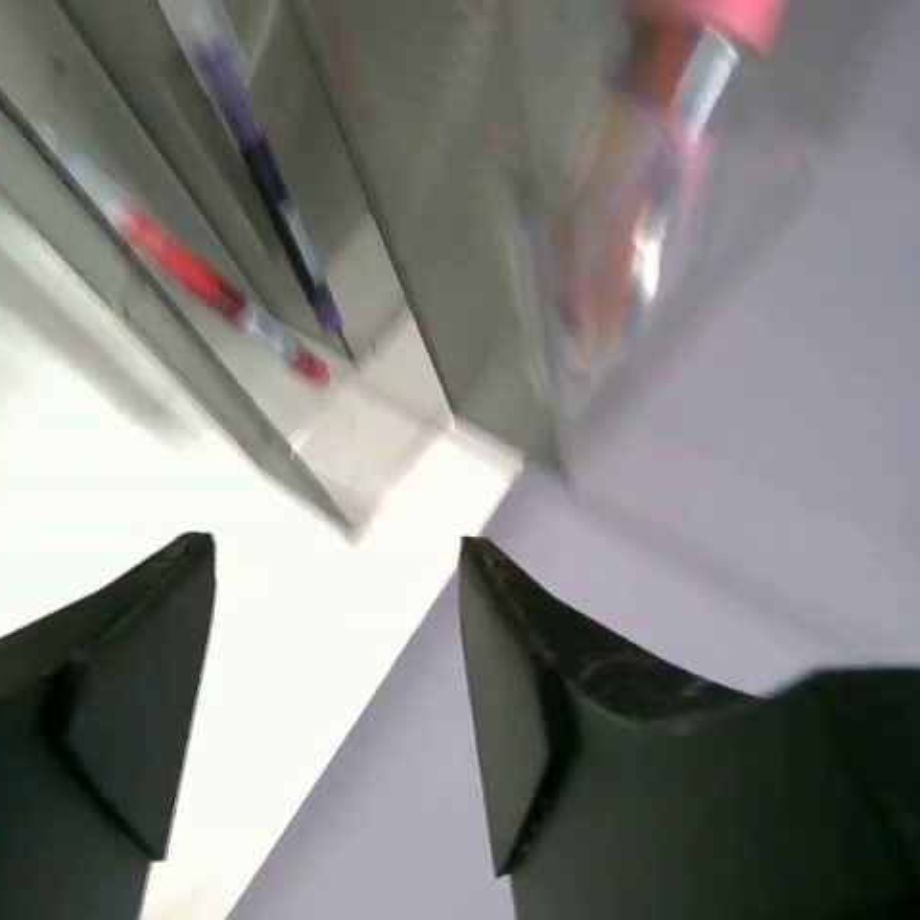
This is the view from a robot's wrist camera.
Give the horizontal offset in the image from the fingertips to the thin dark pen located at (x=265, y=183). In cm, please.
left: 2.2 cm
What forward distance along the gripper's axis separates the fingertips from the thin red pen located at (x=213, y=292), in cm?
about 9.5 cm
lateral delta fingertips to the thin red pen located at (x=213, y=292)
In cm, please.
left: 3.8 cm
What's the remaining forward stroke to the thin dark pen located at (x=265, y=183), in cm?
about 11.4 cm
